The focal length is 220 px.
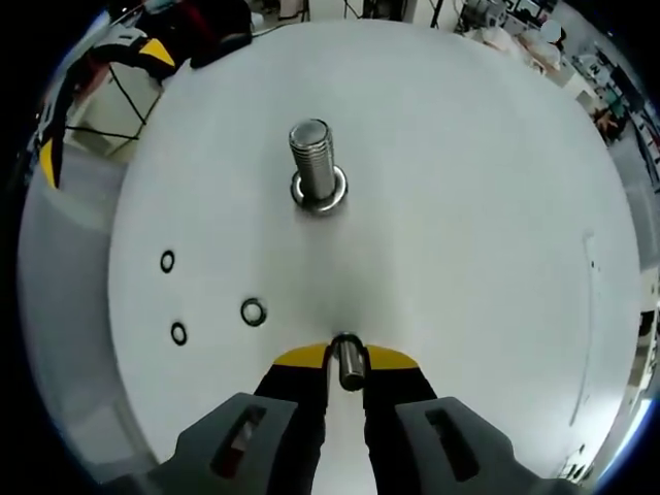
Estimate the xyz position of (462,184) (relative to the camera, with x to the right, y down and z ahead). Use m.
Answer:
(0.101, -0.055, 0.151)

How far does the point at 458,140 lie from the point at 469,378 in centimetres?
20.1

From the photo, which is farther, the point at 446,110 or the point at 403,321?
the point at 446,110

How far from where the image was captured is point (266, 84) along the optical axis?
17.9cm

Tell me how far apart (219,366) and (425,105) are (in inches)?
11.40

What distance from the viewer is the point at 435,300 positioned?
0.440 ft

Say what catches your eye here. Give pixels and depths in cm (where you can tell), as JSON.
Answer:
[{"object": "small metal bolt", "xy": [350, 363]}, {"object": "large upright bolt", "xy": [315, 166], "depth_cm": 9.6}]

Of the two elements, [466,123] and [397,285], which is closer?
[397,285]

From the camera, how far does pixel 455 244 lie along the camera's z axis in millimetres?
141

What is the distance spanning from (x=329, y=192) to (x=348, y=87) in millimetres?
140

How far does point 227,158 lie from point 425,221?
0.552ft

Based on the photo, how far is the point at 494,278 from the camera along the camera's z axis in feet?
0.445

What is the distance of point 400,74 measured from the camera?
179 millimetres

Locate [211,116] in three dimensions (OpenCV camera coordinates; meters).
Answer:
(-0.135, -0.146, 0.173)

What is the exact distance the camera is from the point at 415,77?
179 millimetres

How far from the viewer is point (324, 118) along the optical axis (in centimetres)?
16.5

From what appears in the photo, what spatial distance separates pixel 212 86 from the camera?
0.610 ft
